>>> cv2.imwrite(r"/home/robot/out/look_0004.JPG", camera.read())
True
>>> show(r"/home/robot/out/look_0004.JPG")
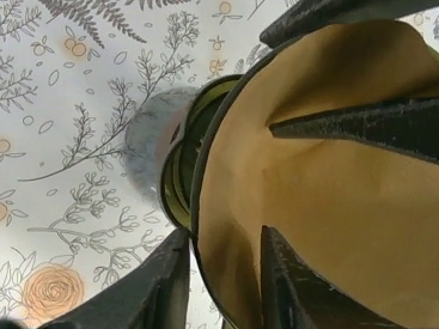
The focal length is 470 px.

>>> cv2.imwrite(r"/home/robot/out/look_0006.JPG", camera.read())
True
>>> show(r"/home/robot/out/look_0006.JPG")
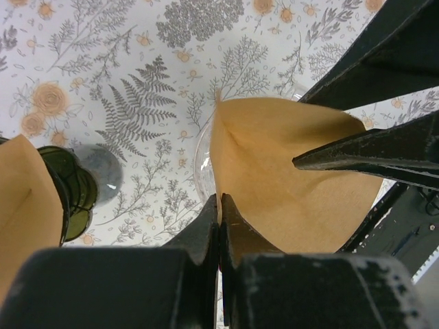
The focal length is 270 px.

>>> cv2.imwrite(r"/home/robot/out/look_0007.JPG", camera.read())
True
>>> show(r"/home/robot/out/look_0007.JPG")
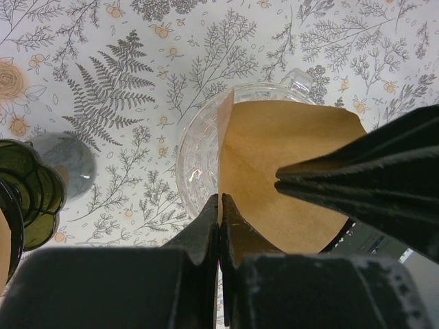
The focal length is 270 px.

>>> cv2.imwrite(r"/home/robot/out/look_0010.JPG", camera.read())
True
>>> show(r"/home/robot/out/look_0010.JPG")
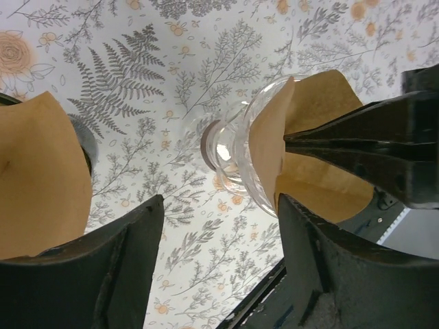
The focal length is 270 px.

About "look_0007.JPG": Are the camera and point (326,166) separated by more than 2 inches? yes
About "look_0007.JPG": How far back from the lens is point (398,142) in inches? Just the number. 4.3
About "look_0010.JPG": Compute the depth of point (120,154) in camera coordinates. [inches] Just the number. 13.8
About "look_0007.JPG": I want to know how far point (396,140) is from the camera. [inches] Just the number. 4.4
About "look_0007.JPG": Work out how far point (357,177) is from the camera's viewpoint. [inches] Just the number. 4.0
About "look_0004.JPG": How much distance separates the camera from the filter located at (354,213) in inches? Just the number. 6.4
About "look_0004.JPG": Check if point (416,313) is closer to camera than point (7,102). yes
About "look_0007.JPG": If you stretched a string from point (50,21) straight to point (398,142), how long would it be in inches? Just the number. 14.9
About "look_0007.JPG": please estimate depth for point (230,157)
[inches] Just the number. 6.1
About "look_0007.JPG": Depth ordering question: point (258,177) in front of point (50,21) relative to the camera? yes
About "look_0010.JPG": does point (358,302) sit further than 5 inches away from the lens no
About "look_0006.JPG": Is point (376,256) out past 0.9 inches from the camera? yes
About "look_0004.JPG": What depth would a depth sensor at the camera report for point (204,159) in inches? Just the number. 4.9
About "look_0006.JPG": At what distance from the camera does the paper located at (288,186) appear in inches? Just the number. 6.4
